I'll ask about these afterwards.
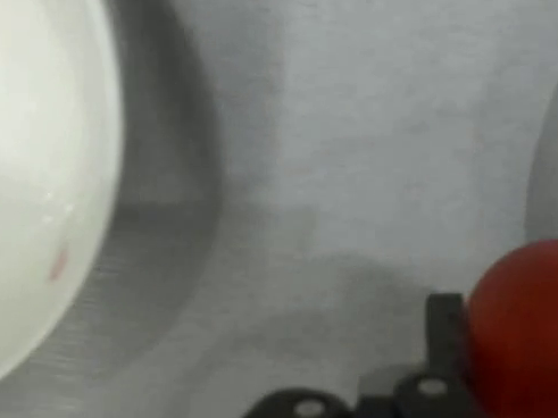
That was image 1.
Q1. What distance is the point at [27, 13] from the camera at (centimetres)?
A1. The depth is 24.9 centimeters.

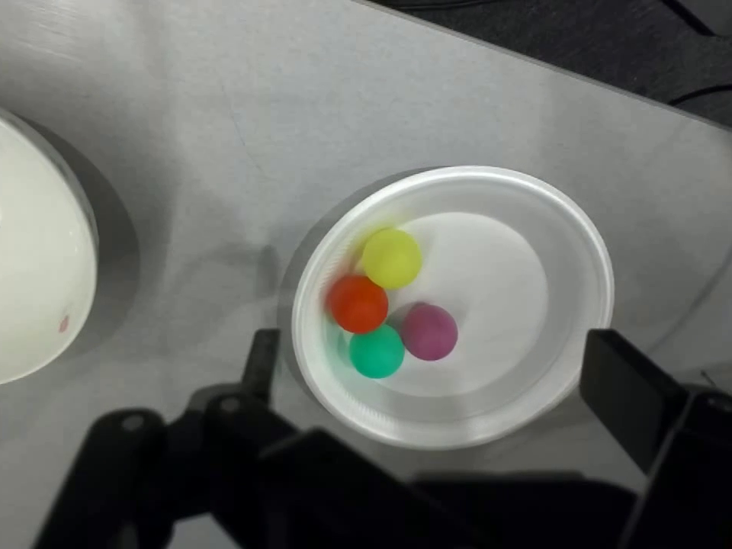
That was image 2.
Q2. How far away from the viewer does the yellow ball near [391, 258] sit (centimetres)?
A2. The depth is 37.4 centimeters.

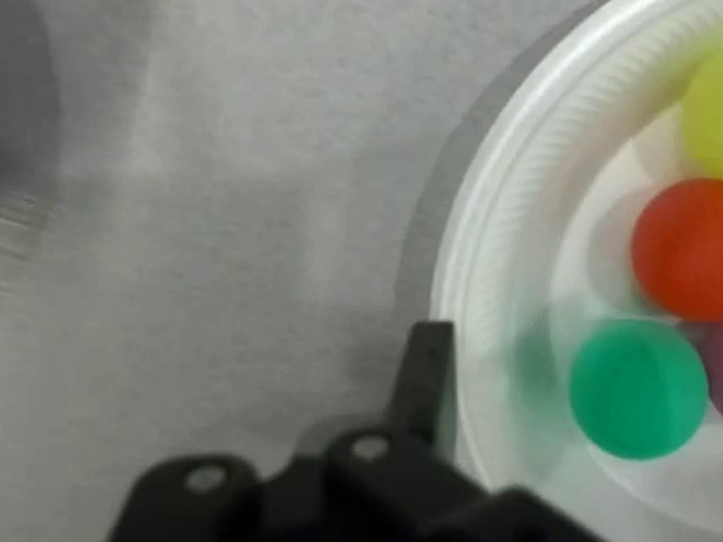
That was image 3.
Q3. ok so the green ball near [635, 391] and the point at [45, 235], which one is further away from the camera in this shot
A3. The point at [45, 235] is further.

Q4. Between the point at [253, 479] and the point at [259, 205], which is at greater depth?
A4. The point at [259, 205].

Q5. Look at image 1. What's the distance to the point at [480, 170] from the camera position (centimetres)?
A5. Roughly 26.4 centimeters from the viewpoint.

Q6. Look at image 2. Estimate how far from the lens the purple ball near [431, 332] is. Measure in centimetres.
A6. Looks like 38.9 centimeters.

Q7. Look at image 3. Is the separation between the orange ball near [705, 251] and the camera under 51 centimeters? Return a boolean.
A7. true

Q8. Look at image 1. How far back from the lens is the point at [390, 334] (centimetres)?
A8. It's roughly 28.4 centimeters from the lens.

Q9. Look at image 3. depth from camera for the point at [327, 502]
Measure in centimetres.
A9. 11.5 centimeters or so.

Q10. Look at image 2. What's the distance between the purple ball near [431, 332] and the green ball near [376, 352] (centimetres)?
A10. 4.0 centimeters or so.

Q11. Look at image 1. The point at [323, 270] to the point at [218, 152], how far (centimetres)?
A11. Just about 5.2 centimeters.

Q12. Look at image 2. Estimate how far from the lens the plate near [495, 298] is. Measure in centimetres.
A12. About 42.2 centimeters.

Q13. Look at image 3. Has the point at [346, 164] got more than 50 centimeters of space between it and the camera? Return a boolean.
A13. false

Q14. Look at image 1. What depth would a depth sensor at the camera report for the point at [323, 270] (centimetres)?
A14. It's 27.9 centimeters away.

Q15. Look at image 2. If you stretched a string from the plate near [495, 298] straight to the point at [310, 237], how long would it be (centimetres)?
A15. Somewhere around 14.5 centimeters.

